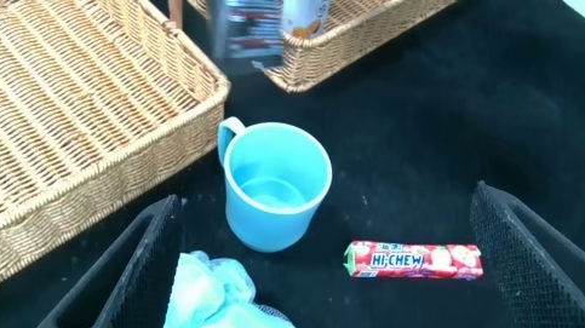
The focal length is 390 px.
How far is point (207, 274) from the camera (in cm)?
24.1
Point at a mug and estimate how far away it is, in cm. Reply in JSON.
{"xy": [274, 159], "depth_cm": 32.9}
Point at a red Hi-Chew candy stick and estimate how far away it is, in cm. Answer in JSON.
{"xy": [377, 259], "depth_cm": 34.7}
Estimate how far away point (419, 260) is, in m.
0.35
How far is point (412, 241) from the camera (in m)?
0.38
